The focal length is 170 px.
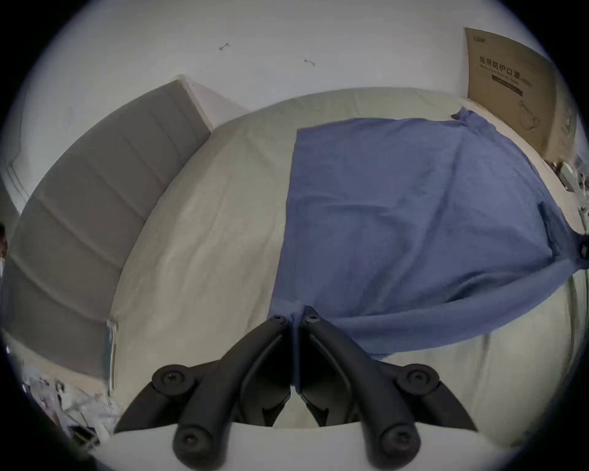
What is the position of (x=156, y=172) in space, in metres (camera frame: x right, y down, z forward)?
(-0.465, -0.215, 0.440)

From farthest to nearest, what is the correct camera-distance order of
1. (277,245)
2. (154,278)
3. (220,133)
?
(220,133)
(154,278)
(277,245)

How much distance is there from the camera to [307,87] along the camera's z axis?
61.4 cm

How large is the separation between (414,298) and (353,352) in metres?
0.118

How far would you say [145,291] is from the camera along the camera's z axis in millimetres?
256

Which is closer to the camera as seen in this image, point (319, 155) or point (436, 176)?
point (436, 176)

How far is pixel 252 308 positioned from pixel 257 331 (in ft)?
0.386

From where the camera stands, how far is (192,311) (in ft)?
0.676

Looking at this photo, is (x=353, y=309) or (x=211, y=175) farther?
(x=211, y=175)

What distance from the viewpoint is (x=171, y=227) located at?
1.143 ft

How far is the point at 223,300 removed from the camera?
20.4 centimetres

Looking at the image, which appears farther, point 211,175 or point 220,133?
point 220,133

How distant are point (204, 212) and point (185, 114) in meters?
0.610

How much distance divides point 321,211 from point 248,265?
12.2 centimetres

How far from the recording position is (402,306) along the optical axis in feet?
0.450

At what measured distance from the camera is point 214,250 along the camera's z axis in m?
0.259

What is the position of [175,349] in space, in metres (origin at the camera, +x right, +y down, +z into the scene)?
(-0.171, 0.162, 0.176)

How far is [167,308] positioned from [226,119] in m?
0.916

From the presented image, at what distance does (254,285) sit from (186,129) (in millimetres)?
757

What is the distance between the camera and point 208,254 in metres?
0.257

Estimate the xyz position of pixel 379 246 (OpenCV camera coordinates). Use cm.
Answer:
(9.3, 1.2, 17.9)

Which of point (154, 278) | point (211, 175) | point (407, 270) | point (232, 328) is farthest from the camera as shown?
point (211, 175)

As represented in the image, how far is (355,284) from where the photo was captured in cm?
16.7
